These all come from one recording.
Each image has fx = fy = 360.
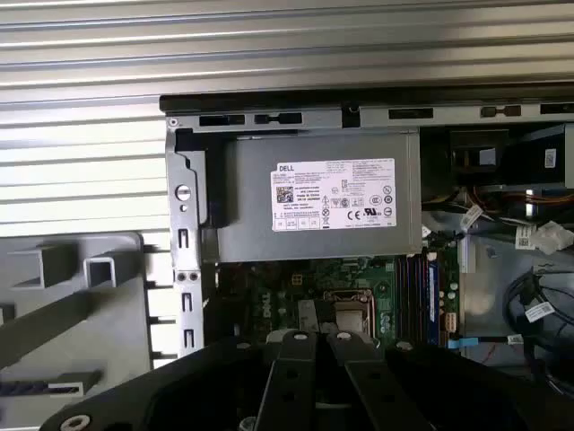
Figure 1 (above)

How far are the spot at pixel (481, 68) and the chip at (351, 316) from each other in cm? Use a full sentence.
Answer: From the spot at pixel (481, 68) to the chip at (351, 316) it is 28.8 cm.
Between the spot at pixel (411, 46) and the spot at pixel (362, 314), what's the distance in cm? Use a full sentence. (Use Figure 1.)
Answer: The distance of the spot at pixel (411, 46) from the spot at pixel (362, 314) is about 28.0 cm.
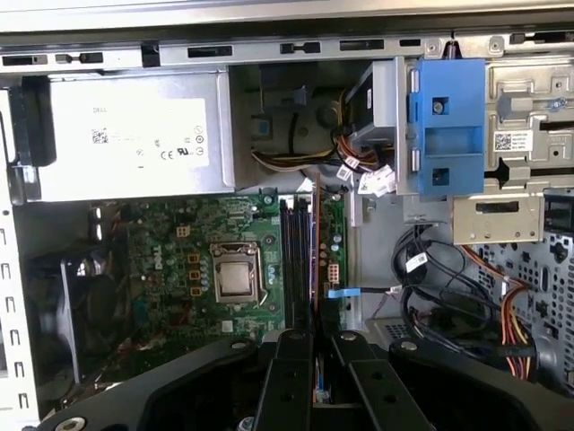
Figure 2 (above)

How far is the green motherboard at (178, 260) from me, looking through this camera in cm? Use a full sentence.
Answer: The distance between the lens and the green motherboard at (178, 260) is 38.6 cm.
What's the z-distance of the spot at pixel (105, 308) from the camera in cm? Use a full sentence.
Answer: In camera coordinates, the spot at pixel (105, 308) has a depth of 29.5 cm.
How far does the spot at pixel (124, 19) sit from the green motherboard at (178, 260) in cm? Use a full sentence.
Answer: Taking depth into account, the green motherboard at (178, 260) and the spot at pixel (124, 19) are 24.3 cm apart.
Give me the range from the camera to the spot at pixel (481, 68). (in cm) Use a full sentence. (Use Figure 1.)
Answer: Judging by eye, the spot at pixel (481, 68) is 36.0 cm from the camera.
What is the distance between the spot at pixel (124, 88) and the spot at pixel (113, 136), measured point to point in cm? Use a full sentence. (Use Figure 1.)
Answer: The distance from the spot at pixel (124, 88) to the spot at pixel (113, 136) is 5.1 cm.
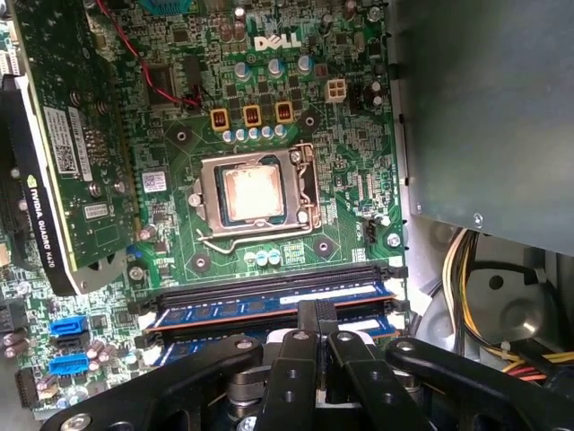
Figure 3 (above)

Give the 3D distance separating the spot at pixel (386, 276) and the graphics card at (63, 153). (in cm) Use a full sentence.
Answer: The direct distance between the spot at pixel (386, 276) and the graphics card at (63, 153) works out to 17.3 cm.
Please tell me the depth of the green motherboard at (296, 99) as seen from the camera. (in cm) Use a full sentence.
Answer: From where the picture was taken, the green motherboard at (296, 99) is about 20.5 cm away.
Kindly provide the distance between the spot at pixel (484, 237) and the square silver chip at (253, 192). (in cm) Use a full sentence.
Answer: A string stretched from the spot at pixel (484, 237) to the square silver chip at (253, 192) would measure 15.4 cm.
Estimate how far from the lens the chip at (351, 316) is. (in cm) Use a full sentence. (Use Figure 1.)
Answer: The chip at (351, 316) appears at a camera distance of 36.8 cm.
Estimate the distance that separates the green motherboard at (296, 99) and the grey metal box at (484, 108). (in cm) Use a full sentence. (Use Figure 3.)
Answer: In the real scene, the green motherboard at (296, 99) and the grey metal box at (484, 108) are separated by 10.2 cm, point to point.
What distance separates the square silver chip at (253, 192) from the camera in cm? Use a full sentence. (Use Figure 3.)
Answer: The square silver chip at (253, 192) is at a depth of 20.7 cm.
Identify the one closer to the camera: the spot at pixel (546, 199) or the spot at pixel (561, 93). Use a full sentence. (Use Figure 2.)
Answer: In the comparison between the spot at pixel (546, 199) and the spot at pixel (561, 93), the closer to the camera is the spot at pixel (561, 93).
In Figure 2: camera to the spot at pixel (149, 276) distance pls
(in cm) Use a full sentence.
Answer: The photo places the spot at pixel (149, 276) at a depth of 38.8 cm.
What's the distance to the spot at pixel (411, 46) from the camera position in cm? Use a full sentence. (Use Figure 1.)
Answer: The distance between the lens and the spot at pixel (411, 46) is 36.0 cm.
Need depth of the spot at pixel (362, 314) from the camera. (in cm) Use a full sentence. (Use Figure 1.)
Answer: The camera sees the spot at pixel (362, 314) at a depth of 36.9 cm.
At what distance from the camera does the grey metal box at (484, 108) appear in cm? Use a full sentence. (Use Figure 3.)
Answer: The range from the camera to the grey metal box at (484, 108) is 13.7 cm.
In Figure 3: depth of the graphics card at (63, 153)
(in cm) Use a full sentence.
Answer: The graphics card at (63, 153) is at a depth of 14.2 cm.
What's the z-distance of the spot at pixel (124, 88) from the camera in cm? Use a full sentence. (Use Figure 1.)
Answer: In camera coordinates, the spot at pixel (124, 88) has a depth of 36.6 cm.
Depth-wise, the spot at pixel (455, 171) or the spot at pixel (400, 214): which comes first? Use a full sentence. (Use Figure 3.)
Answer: Looking at the spot at pixel (455, 171) and the spot at pixel (400, 214), the camera sits closer to the spot at pixel (455, 171).
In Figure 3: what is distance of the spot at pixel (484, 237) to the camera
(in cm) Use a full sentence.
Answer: The spot at pixel (484, 237) lies at roughly 23.1 cm from the camera.
